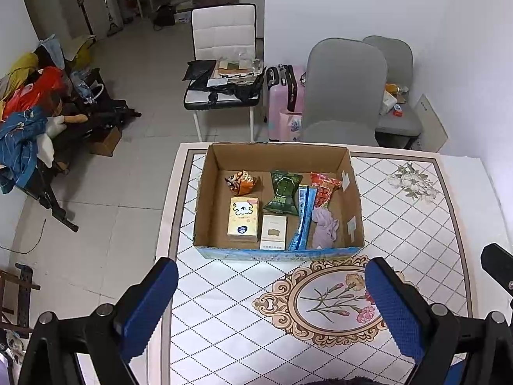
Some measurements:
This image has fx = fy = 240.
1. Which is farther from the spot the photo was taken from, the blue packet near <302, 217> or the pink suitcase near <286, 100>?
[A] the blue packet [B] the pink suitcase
[B] the pink suitcase
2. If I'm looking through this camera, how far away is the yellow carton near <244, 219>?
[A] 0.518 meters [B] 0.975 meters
[A] 0.518 meters
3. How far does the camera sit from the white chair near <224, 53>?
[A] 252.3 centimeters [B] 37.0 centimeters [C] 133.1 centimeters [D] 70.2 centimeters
[C] 133.1 centimeters
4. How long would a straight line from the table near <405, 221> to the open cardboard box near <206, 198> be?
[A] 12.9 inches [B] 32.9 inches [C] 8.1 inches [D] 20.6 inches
[D] 20.6 inches
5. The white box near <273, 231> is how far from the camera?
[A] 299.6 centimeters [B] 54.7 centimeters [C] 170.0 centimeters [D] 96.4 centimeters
[B] 54.7 centimeters
